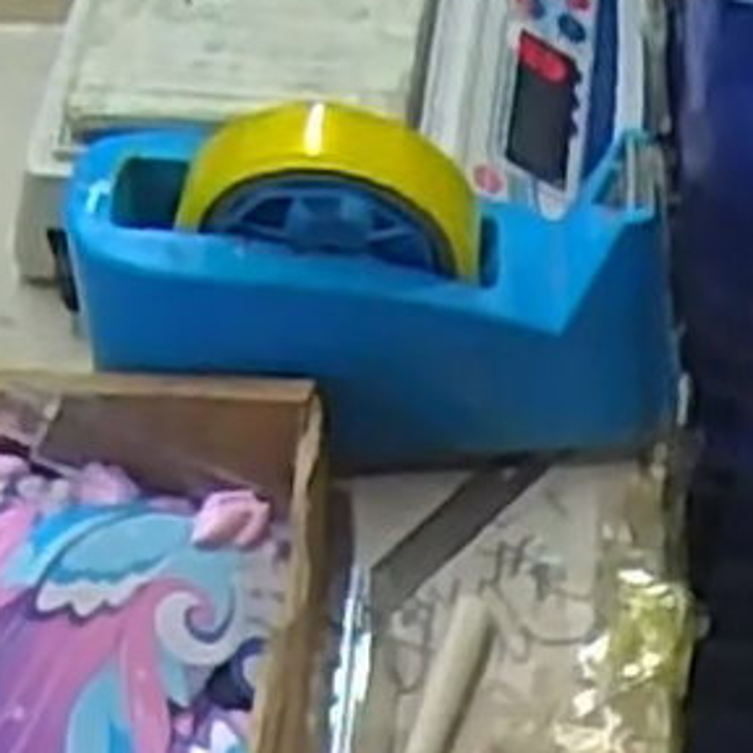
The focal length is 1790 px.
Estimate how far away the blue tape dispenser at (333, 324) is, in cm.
61.1
